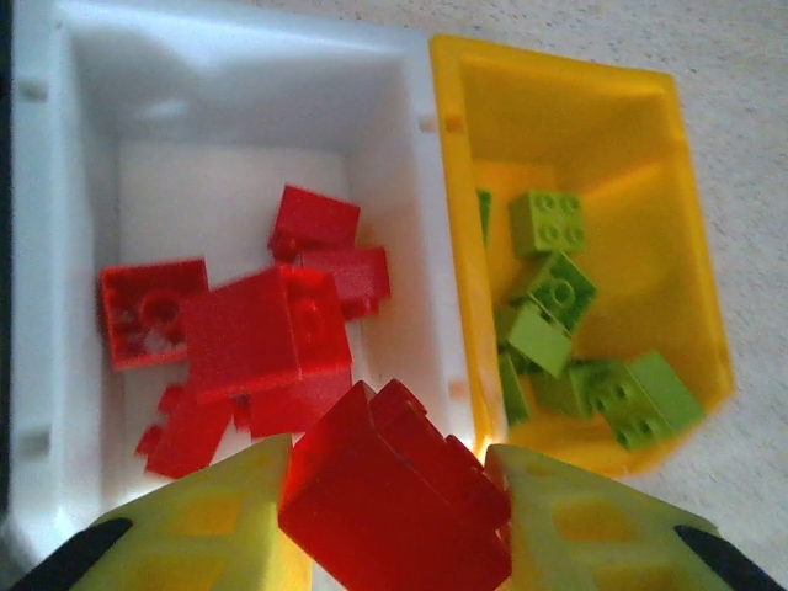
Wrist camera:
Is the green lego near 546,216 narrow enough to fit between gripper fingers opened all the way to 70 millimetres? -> Yes
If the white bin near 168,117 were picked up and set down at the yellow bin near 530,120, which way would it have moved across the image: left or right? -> Right
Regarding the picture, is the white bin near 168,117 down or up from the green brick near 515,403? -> Up
